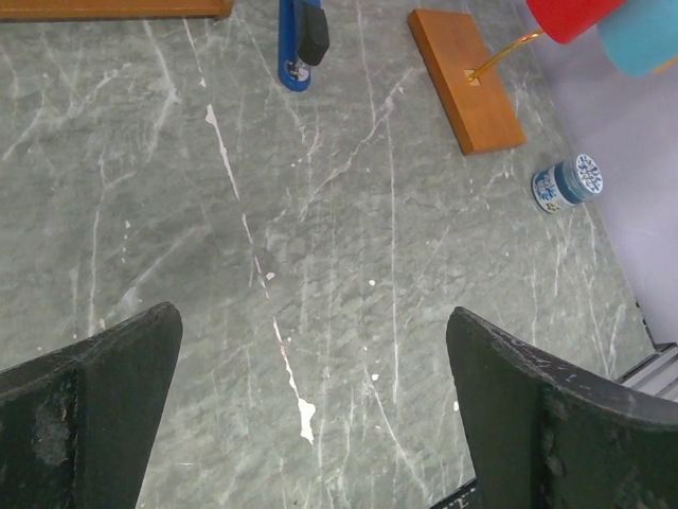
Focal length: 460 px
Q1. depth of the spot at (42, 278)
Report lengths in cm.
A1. 32.8 cm

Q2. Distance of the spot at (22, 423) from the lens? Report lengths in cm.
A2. 7.2 cm

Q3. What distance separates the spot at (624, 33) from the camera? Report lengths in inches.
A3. 17.3 in

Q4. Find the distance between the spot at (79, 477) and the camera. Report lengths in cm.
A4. 8.9 cm

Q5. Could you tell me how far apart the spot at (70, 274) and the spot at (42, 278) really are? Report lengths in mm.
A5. 18 mm

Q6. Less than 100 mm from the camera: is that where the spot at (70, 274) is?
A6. no

